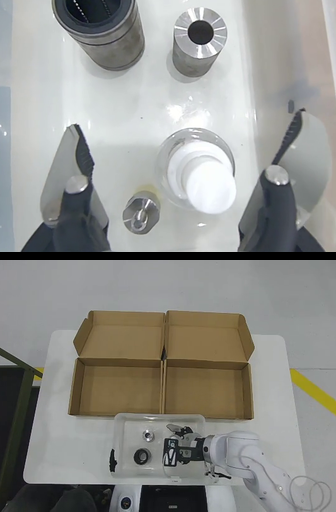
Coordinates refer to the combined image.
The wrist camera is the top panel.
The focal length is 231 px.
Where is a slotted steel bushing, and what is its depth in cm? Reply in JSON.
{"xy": [197, 42], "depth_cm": 17.1}
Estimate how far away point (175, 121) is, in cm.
20.6
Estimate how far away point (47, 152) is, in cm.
19.5
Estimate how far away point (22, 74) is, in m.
0.20
